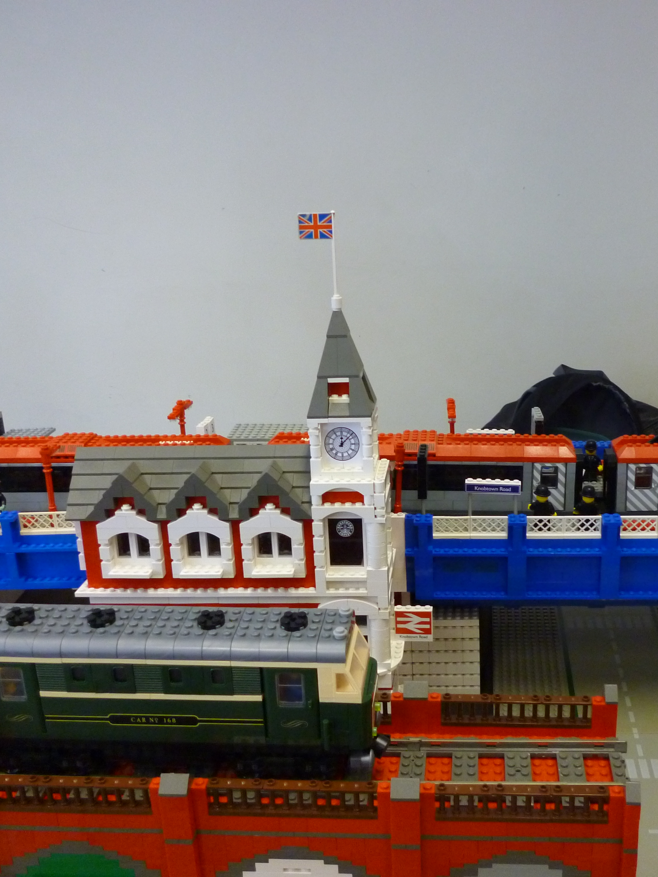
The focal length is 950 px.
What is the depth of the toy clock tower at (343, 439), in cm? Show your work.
Endpoints: (337, 306), (347, 598)
True size ≈ 22.8 cm
Size in pixels = sqrt((347 - 337)^2 + (598 - 306)^2) = 292 px
Distance from the camera = focal length * true size / size in pixels = 950 * 22.8 / 292 = 74.2 cm
